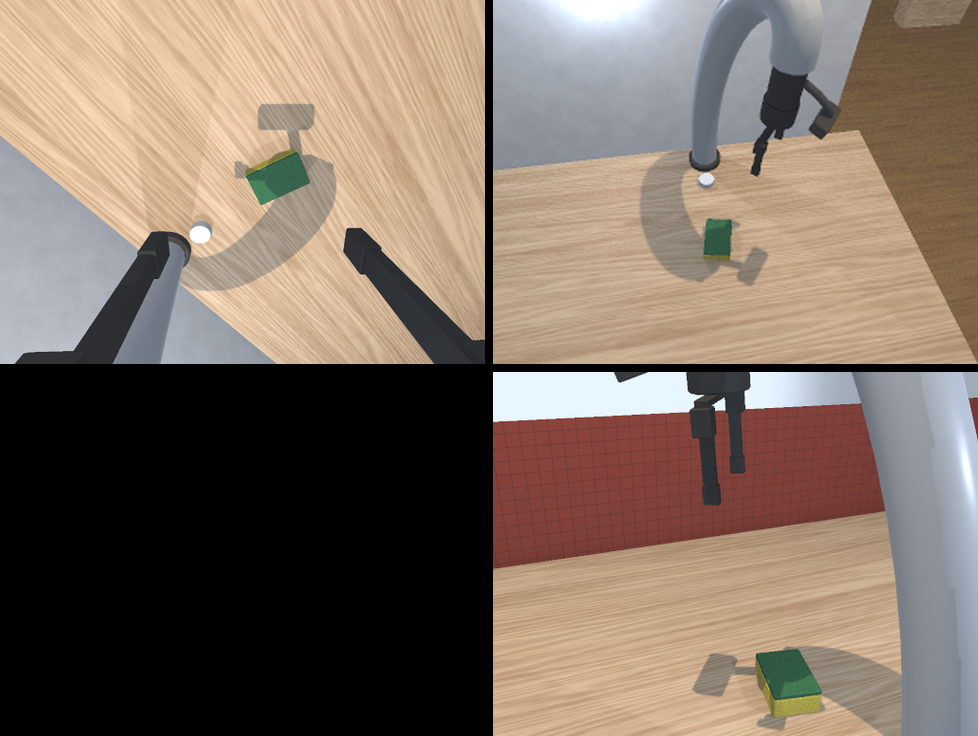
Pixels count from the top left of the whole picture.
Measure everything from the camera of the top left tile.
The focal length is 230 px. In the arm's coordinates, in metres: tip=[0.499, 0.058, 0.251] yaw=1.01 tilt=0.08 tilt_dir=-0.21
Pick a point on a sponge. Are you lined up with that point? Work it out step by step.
Sponge: pixel (277, 176)
Where the gripper would land: (238, 136)
Gap right in the image ≈ 0.067 m
Gap up in the image ≈ -0.064 m
Image right, in the arm's axes = (cos(yaw), sin(yaw)) = (cos(1.01), sin(1.01)) = (0.532, 0.847)
Image up, in the arm's axes = (-sin(yaw), cos(yaw)) = (-0.847, 0.532)
Move = gap right × image right + gap up × image up = 0.067 × (0.532, 0.847) + (-0.064) × (-0.847, 0.532) = (0.090, 0.023) m
Target = tip + move = (0.499, 0.058) + (0.090, 0.023) = (0.589, 0.081) m
Distance to move = √(0.090² + 0.023²) = 0.093 m
Lined up (within 0.02 m)? 0.093 ≥ 0.02, so no
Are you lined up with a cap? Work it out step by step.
Cap: pixel (200, 232)
Where the gripper would land: (238, 136)
Gap right in the image ≈ -0.079 m
Gap up in the image ≈ -0.183 m
Image right, in the arm's axes = (cos(yaw), sin(yaw)) = (cos(1.01), sin(1.01)) = (0.532, 0.847)
Image up, in the arm's axes = (-sin(yaw), cos(yaw)) = (-0.847, 0.532)
Move = gap right × image right + gap up × image up = -0.079 × (0.532, 0.847) + (-0.183) × (-0.847, 0.532) = (0.113, -0.164) m
Target = tip + move = (0.499, 0.058) + (0.113, -0.164) = (0.612, -0.106) m
Distance to move = √(0.113² + (-0.164)²) = 0.199 m
Lined up (within 0.02 m)? 0.199 ≥ 0.02, so no
